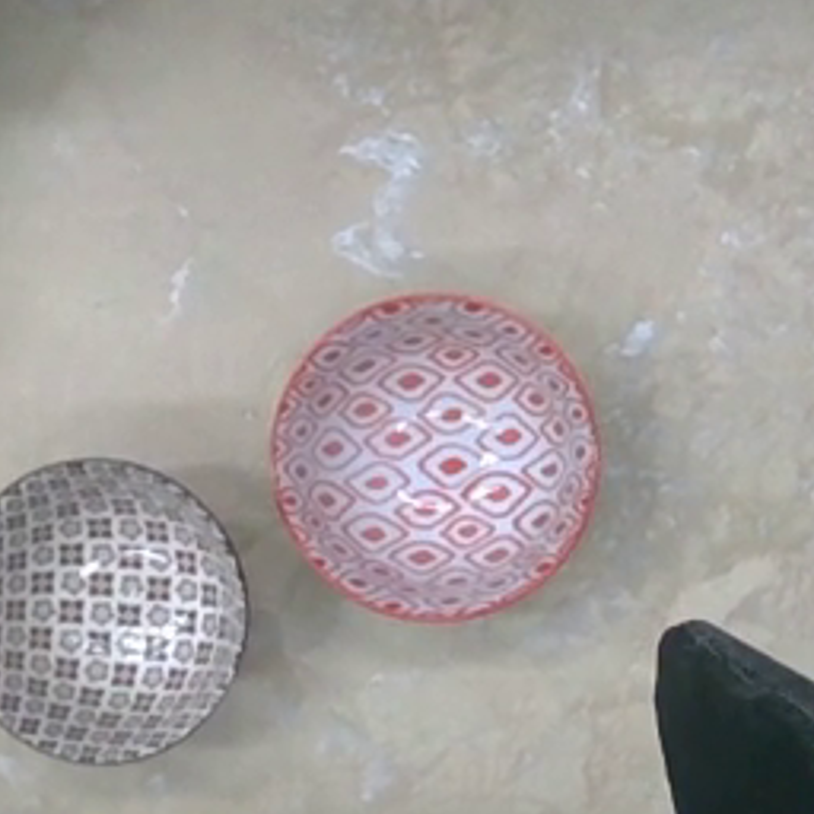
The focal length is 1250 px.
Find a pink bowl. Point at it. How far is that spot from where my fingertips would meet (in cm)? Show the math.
Where the fingertips would meet: pixel (301, 649), depth ~ 15.0 cm
Pink bowl: pixel (434, 427), depth ~ 49.3 cm
Forward = object depth - fingertip depth = 49.3 - 15.0 = 34.3 cm
Right of the fingertips ~ 5.0 cm
Down from the fingertips ~ -5.1 cm
Straight-line distance = sqrt(forward**2 + right**2 + down**2) = sqrt(34.3**2 + 5.0**2 + (-5.1)**2) = 35.0 cm
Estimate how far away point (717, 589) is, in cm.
48.6
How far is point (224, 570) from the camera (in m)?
0.461
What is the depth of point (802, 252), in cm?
48.0
